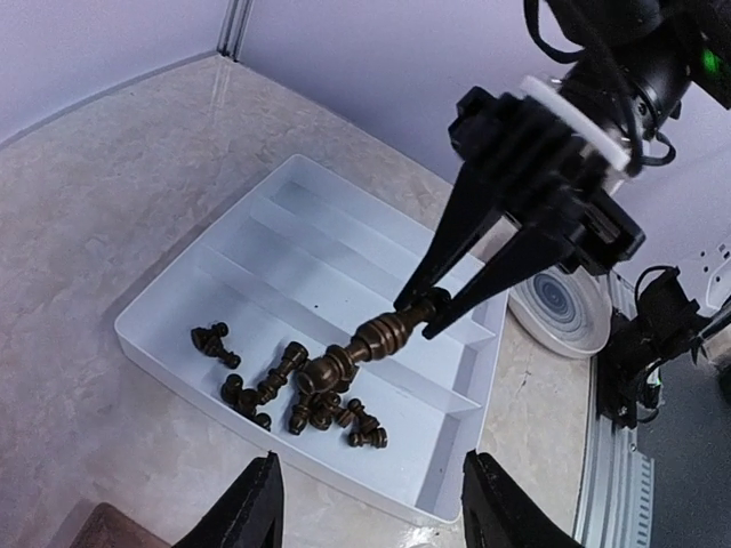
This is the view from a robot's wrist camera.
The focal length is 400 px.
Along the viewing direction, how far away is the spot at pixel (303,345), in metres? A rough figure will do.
0.31 m
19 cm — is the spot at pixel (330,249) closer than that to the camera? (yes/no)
No
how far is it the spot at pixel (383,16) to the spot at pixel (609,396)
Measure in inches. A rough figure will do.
24 in
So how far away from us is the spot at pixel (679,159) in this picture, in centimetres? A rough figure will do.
46 cm
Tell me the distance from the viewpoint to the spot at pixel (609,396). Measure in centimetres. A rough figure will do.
40 cm
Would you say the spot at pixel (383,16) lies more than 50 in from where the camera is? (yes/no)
No
